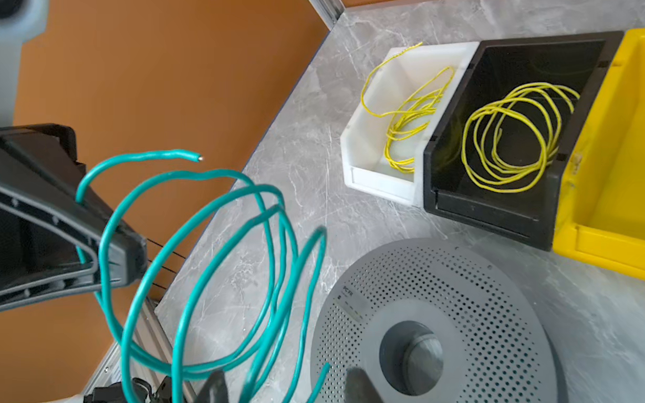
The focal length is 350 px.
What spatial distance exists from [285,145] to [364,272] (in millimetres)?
358

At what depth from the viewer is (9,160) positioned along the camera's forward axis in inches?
4.98

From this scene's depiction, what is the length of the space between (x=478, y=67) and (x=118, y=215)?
38.9 cm

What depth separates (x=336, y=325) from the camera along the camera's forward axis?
1.180ft

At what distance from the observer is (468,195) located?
1.220 ft

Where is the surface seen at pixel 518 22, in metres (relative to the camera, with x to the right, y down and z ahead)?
(0.257, -0.225, 0.491)

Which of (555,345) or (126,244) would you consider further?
(555,345)

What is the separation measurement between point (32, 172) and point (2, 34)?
5.0cm

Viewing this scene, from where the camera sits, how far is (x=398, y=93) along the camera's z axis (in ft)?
1.663

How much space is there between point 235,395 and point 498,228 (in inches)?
14.92

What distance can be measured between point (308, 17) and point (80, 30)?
46.3cm

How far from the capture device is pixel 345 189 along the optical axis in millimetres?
529

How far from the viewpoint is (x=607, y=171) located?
34.6cm

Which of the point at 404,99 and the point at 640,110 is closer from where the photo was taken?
the point at 640,110

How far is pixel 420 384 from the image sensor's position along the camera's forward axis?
0.361 m

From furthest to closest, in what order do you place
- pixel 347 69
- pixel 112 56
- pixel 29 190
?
pixel 347 69 > pixel 112 56 > pixel 29 190

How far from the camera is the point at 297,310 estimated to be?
0.479 metres

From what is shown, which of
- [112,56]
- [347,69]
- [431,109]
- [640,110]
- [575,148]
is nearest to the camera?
[575,148]

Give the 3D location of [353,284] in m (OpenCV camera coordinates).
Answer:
(0.029, 0.078, 0.371)

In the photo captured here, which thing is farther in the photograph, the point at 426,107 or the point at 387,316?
the point at 426,107

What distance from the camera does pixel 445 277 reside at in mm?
324

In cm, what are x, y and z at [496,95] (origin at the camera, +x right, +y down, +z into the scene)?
(20.0, -11.7, 43.1)

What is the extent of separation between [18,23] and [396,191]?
37.3cm
